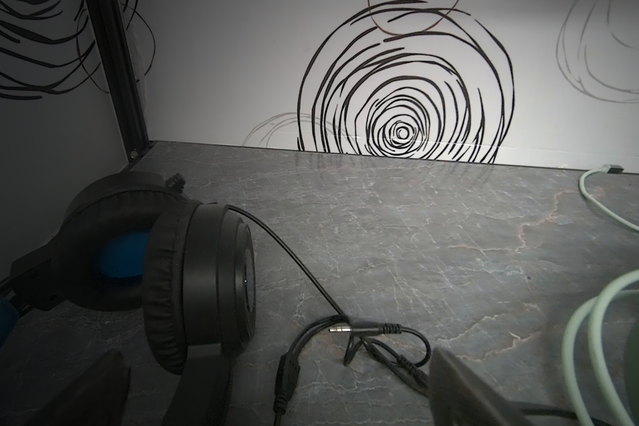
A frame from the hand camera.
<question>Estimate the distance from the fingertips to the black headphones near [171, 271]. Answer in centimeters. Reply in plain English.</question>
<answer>The black headphones near [171, 271] are located 9.6 cm from the end effector's fingertips.</answer>
